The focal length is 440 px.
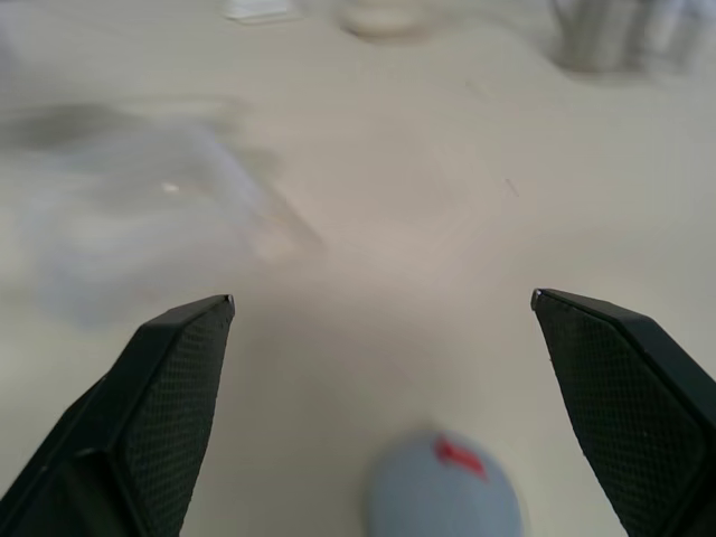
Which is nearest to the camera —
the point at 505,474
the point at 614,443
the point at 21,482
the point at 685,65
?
the point at 21,482

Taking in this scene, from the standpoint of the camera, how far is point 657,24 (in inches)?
15.21

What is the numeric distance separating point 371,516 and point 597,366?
88 mm

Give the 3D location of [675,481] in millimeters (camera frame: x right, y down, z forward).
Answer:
(45, 30, 60)

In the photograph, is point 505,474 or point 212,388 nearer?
point 212,388

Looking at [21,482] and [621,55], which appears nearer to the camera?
[21,482]

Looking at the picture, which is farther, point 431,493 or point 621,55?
point 621,55

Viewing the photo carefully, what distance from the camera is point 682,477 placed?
0.059 m

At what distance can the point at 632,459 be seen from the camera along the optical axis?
0.226ft

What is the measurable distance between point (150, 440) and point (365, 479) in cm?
9.5

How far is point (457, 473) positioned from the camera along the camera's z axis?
13.7 centimetres

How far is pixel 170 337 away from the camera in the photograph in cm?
7.2

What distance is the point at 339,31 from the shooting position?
0.491 m

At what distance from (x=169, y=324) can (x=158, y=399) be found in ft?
0.051

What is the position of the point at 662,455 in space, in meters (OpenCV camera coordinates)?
(0.045, 0.028, 0.063)

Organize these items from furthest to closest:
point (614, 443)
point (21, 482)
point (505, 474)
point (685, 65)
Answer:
point (685, 65)
point (505, 474)
point (614, 443)
point (21, 482)

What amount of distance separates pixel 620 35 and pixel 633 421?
0.459m

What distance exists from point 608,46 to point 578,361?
444mm

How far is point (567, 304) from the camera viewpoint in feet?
0.291

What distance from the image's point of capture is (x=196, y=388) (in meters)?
0.078

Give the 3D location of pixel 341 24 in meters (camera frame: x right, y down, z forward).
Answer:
(-0.012, -0.278, 0.506)

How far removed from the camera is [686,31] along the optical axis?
1.267 ft
